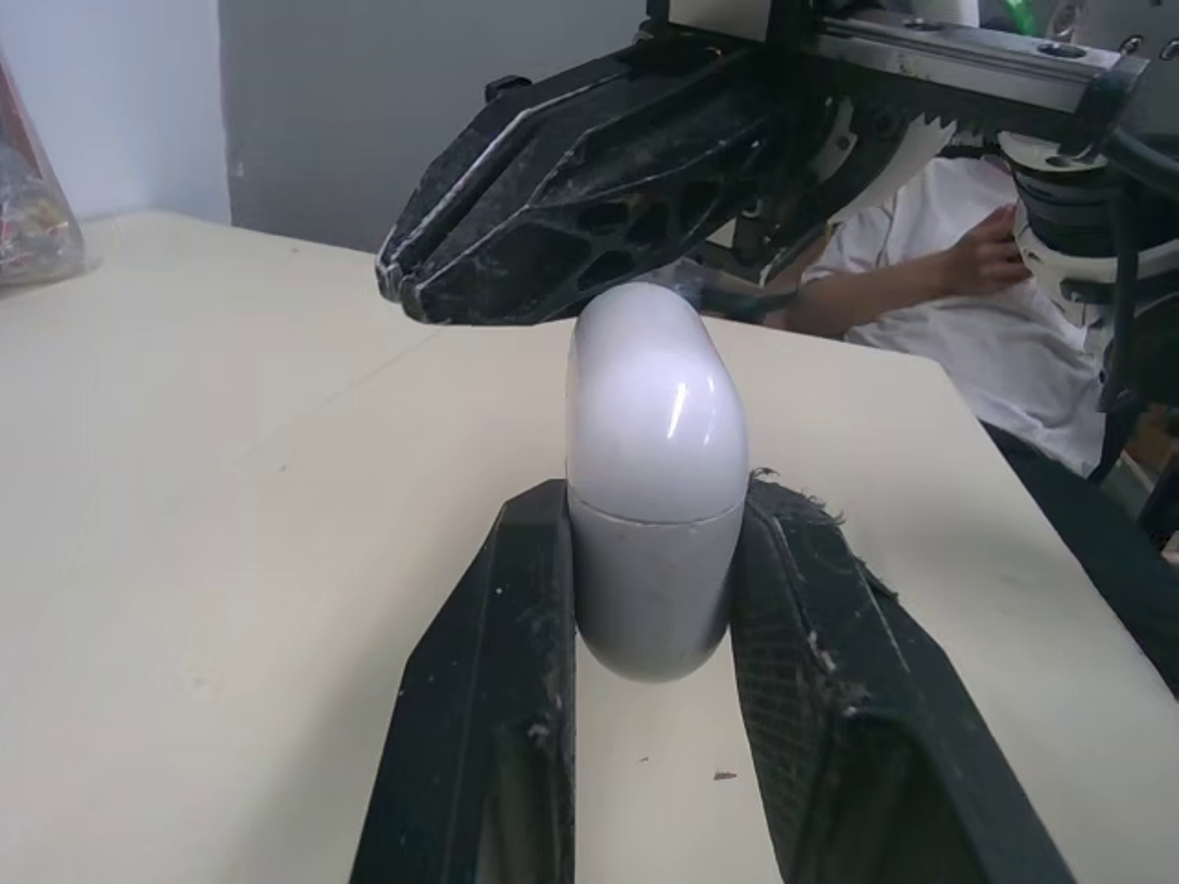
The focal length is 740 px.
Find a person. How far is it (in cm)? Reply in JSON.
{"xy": [920, 277], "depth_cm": 93.6}
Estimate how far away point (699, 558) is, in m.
0.077
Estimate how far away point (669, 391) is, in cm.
7.8
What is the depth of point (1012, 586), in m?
0.318
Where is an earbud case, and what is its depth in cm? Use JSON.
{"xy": [649, 422], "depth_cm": 7.6}
